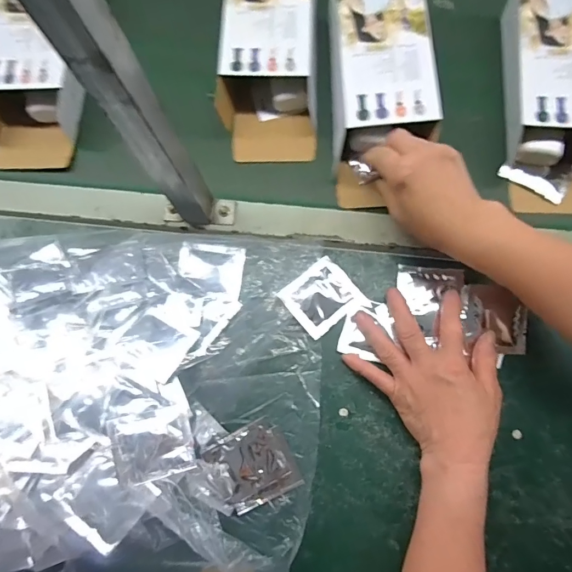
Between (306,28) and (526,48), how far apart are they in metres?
0.234

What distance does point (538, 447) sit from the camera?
355 millimetres

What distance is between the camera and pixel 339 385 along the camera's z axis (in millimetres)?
396

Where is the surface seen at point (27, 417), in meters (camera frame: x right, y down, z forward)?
(-0.233, 0.122, 0.361)

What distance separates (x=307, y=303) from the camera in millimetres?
420

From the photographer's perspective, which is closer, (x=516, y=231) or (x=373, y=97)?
(x=516, y=231)

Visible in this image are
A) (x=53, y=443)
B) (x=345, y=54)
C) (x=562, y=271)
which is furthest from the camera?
(x=345, y=54)

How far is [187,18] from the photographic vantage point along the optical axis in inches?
26.60

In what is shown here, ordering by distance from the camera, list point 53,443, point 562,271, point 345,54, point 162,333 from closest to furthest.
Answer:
1. point 562,271
2. point 53,443
3. point 162,333
4. point 345,54

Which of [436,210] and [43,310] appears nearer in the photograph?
[436,210]

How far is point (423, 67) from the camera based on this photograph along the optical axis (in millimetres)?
439

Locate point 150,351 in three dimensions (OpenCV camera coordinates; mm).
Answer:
(-134, 68, 398)

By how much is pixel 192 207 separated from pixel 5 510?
323mm

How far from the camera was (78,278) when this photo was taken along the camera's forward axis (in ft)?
1.386

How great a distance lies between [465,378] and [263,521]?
0.238 metres

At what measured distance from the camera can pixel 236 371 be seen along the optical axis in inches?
16.01

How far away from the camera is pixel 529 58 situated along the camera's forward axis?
43.2 cm

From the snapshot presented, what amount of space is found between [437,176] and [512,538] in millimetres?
347

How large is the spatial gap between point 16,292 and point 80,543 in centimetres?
26.1

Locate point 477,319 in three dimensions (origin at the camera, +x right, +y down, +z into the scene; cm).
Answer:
(19.7, 3.6, 39.1)

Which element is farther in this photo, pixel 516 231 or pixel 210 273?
pixel 210 273

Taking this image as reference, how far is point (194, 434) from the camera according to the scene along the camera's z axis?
0.378 m

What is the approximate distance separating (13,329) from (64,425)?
0.124 metres
